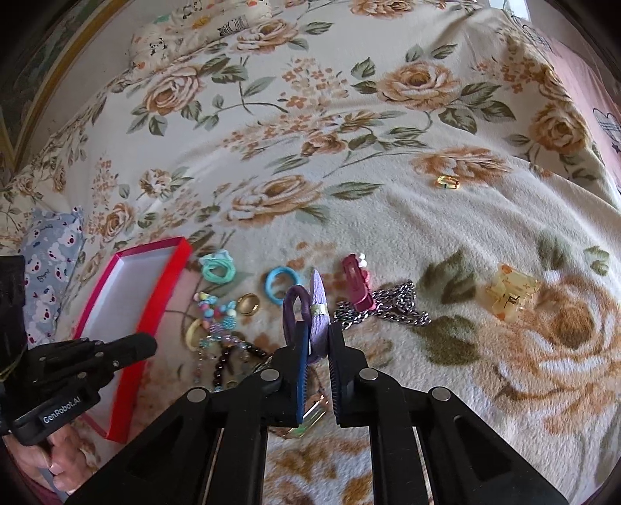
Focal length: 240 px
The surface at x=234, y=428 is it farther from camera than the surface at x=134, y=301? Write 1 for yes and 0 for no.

0

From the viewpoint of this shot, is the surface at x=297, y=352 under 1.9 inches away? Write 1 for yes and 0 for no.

0

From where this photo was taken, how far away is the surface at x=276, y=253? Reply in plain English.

Looks like 9.9 inches.

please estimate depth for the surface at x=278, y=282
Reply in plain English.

About 8.9 inches.

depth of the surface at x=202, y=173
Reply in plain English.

The depth is 19.2 inches.

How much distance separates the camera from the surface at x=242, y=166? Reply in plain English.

Depth: 17.2 inches.

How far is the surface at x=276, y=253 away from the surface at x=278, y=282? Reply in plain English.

Best guess: 1.6 inches.

